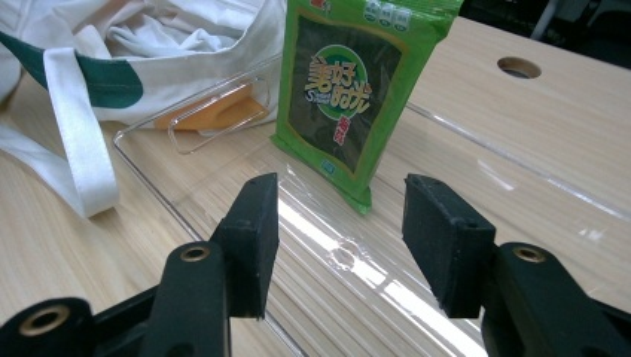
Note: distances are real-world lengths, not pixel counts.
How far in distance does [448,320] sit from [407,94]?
13.9cm

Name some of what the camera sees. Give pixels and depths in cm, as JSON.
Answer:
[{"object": "green packet", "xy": [350, 82], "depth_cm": 21.3}]

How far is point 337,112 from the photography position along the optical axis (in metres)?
0.227

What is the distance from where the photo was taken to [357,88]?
8.28 inches

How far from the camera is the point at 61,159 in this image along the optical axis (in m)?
0.282

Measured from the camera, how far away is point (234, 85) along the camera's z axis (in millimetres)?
255

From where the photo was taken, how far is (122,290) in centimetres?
20.9

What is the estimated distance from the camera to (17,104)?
1.097 feet

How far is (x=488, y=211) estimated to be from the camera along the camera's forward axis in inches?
9.87

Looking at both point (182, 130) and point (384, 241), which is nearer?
point (384, 241)

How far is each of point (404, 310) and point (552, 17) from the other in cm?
163.1

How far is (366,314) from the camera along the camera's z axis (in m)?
0.199

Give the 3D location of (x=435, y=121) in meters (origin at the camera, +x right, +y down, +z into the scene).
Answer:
(0.120, -0.057, 0.322)

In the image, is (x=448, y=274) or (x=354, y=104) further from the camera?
(x=354, y=104)

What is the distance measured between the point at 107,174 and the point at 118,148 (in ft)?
0.275

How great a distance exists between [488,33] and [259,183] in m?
0.476

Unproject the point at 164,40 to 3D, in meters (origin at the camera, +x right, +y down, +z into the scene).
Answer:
(-0.180, -0.165, 0.385)

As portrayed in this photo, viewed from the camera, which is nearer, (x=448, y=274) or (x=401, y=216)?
(x=448, y=274)
